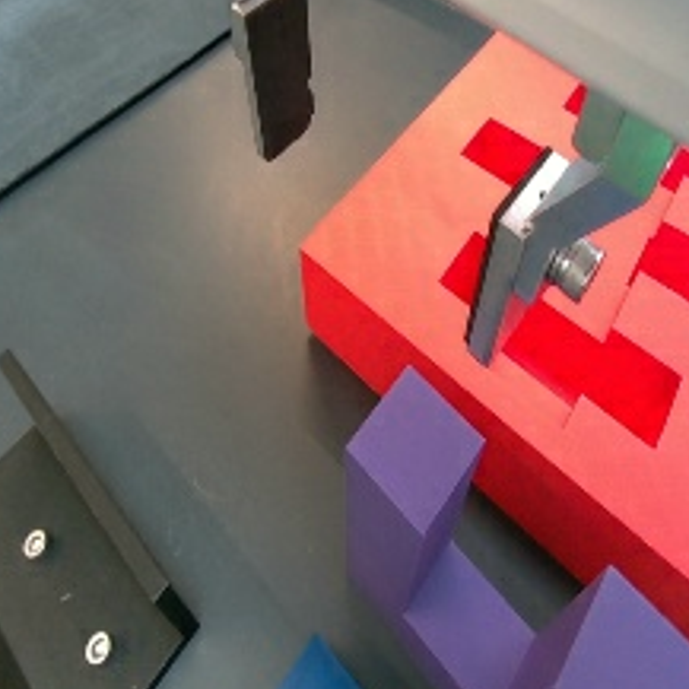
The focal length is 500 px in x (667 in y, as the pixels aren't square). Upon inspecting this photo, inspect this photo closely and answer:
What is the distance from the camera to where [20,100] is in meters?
0.343

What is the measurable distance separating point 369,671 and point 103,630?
11.4 cm

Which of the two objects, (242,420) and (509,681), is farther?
(242,420)

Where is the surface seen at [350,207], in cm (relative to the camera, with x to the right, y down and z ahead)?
(0.3, -5.3, 25.6)

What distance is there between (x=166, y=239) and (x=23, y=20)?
0.546ft

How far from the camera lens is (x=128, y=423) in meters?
0.263

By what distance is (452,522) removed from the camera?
17.6 centimetres

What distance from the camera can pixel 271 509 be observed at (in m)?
0.242

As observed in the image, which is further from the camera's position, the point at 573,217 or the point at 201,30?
the point at 201,30

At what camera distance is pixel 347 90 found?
39.0 centimetres

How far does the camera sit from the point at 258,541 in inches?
9.29

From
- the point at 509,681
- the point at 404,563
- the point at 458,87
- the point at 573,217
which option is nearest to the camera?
the point at 573,217

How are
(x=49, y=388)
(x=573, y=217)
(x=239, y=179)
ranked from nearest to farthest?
1. (x=573, y=217)
2. (x=49, y=388)
3. (x=239, y=179)

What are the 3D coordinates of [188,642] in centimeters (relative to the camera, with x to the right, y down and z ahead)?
(-6.7, 9.7, 21.7)

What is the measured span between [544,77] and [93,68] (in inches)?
12.69

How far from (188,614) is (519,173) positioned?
0.252 m

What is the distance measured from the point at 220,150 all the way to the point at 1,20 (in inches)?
6.36

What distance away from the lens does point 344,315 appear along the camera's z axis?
0.249m

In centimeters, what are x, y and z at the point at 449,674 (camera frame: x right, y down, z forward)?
(3.8, 9.0, 18.1)

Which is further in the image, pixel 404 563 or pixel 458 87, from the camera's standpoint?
pixel 458 87

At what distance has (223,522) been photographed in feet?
0.787

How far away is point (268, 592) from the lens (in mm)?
226

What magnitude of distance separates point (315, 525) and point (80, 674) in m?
0.107
